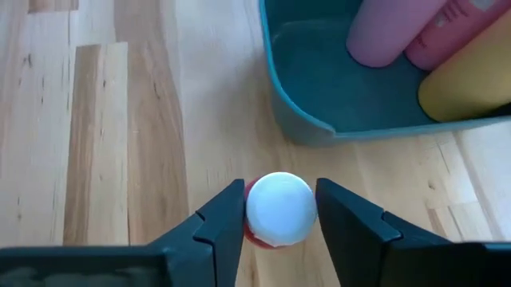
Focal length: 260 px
> After exchanging the positions of the white cap located at x=281, y=202 and the small yellow bottle located at x=465, y=88, would the camera see the small yellow bottle located at x=465, y=88 as the more distant of the two?
A. yes B. no
B
> If the image were spun half a turn in its own plane, would the white cap located at x=281, y=202 lie to the left or right of the small yellow bottle located at x=465, y=88?
A. right B. left
A
> If this photo were mirrored left-to-right, would the small yellow bottle located at x=465, y=88 then appear to the right of the white cap located at x=281, y=202?
A. no B. yes
A
